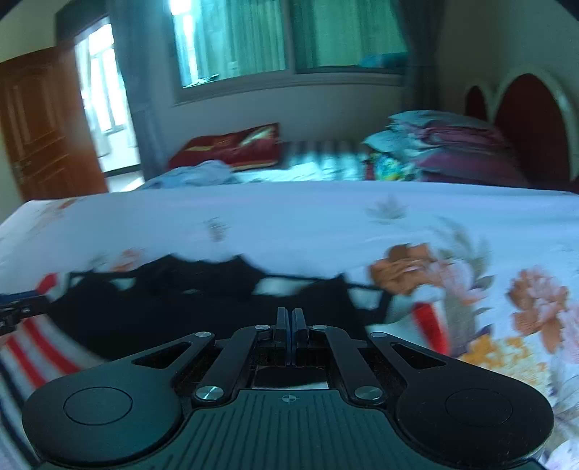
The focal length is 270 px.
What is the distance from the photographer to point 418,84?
1.29 meters

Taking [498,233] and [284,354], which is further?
[498,233]

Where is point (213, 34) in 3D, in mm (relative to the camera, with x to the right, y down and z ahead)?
(-535, -1586, 1458)

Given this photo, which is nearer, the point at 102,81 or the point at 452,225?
the point at 452,225

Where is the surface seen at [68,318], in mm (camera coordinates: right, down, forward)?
(-239, 77, 217)

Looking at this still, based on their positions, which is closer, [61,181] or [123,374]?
[123,374]

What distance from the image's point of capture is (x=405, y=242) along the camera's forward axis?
293 millimetres

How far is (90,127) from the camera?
6.451ft

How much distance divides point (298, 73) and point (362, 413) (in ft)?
6.11

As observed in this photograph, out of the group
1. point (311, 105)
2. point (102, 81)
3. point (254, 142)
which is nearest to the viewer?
point (254, 142)

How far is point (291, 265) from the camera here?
0.937 feet

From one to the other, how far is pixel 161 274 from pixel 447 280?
0.31m

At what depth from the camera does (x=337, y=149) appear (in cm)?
147.4

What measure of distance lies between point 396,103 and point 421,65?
1.078 feet

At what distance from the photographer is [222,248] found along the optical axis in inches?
12.67

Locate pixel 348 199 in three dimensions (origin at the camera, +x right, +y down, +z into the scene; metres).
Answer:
(0.092, -0.072, 0.381)

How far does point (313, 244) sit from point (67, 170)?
262.5 cm

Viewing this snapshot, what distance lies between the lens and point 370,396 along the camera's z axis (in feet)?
0.17

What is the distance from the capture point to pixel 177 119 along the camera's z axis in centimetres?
167.5

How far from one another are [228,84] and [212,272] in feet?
5.73

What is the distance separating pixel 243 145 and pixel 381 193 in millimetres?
1175

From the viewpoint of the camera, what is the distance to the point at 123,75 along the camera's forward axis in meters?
1.36

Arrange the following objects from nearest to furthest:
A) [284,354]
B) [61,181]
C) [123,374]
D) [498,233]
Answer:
[123,374], [284,354], [498,233], [61,181]
